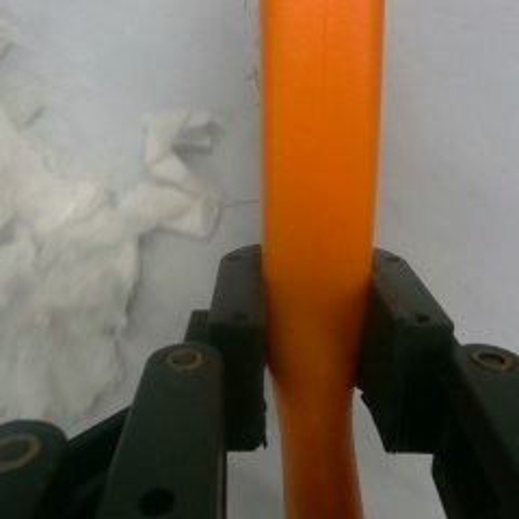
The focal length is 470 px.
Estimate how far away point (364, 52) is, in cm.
8.0
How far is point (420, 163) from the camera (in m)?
0.170
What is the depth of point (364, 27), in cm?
7.9
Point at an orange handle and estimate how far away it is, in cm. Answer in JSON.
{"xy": [321, 33], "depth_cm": 7.9}
